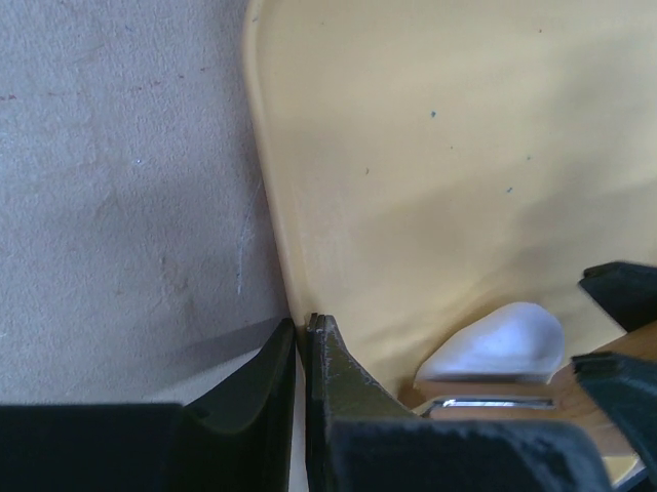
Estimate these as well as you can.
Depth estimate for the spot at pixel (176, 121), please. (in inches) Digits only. 4.6
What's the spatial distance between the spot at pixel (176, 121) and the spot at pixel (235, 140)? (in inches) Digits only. 0.7
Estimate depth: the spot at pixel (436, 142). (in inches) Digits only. 6.0
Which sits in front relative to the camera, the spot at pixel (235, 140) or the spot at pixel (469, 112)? spot at pixel (235, 140)
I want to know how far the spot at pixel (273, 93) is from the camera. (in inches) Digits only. 4.9
